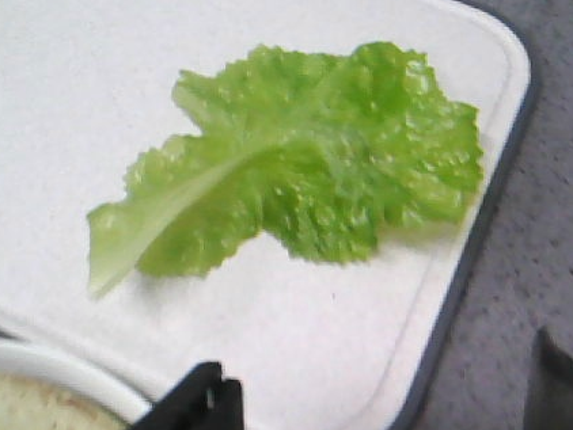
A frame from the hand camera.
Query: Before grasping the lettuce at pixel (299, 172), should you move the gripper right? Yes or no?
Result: no
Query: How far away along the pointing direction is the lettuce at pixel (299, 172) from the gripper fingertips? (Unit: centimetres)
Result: ~16.1 centimetres
